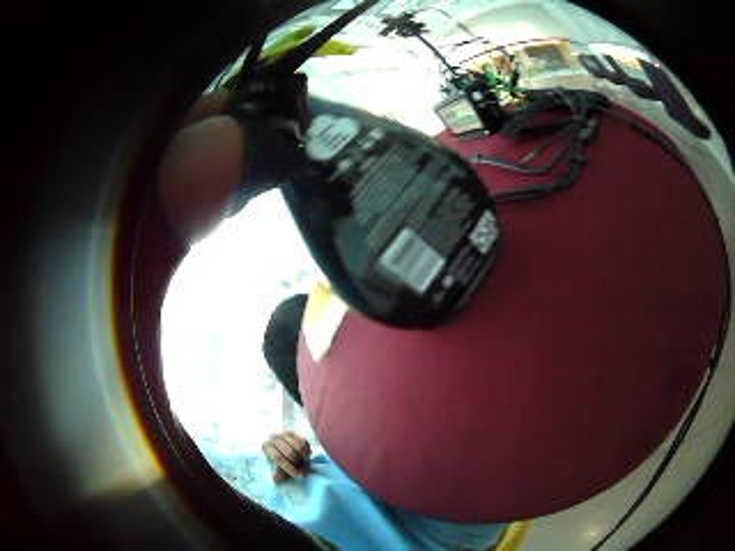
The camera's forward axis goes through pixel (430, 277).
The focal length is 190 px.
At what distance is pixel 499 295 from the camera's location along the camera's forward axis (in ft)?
0.376

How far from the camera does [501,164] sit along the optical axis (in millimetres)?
158

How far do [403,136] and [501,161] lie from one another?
123 millimetres

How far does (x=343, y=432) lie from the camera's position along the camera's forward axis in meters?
0.154

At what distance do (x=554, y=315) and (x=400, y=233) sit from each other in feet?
0.297

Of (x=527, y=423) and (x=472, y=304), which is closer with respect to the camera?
(x=527, y=423)

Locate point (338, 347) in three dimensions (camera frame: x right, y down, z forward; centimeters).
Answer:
(-13.8, 10.5, 24.7)

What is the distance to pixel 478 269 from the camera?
0.116 metres

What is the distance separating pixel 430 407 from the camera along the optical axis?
0.367 ft

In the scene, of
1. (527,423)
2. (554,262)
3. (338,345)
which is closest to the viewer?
(527,423)

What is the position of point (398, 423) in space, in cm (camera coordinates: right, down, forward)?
(-2.6, 11.9, 12.2)

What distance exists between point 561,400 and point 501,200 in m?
0.145

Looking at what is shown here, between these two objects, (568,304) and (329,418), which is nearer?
(568,304)

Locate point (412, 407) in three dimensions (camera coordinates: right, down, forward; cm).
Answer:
(-1.4, 10.0, 12.2)

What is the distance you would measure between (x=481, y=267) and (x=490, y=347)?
0.050m

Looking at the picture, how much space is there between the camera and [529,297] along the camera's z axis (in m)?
0.100

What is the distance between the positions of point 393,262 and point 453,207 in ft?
0.144

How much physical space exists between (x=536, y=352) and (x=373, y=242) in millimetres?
99

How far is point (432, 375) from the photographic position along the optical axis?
12.4cm

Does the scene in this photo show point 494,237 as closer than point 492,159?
Yes

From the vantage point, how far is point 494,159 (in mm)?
167

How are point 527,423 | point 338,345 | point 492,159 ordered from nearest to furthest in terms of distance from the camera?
point 527,423 < point 492,159 < point 338,345

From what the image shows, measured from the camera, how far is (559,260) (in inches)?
3.69
